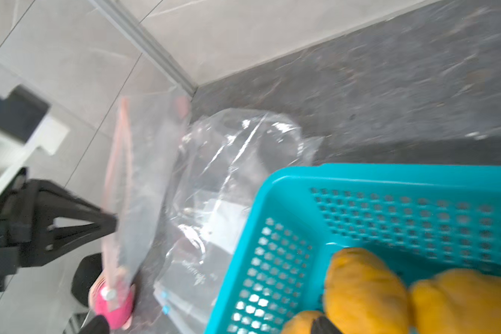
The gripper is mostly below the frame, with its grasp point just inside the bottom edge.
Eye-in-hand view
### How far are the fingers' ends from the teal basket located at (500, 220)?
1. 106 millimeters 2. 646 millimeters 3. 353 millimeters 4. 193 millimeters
4

